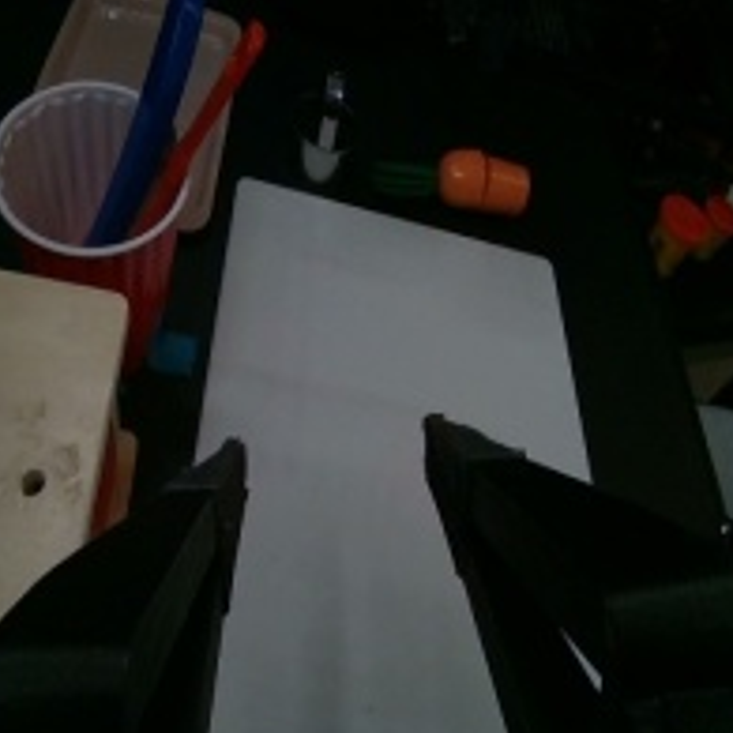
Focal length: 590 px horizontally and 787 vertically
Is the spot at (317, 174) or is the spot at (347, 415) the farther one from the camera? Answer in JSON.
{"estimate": "spot at (317, 174)"}
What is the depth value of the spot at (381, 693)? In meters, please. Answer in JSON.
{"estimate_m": 0.346}
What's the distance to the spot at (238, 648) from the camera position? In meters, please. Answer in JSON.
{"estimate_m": 0.335}
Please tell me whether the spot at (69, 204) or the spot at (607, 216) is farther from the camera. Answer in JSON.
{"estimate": "spot at (607, 216)"}
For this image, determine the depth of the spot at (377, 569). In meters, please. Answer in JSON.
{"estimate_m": 0.380}
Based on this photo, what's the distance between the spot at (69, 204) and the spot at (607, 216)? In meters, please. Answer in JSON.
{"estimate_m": 0.496}
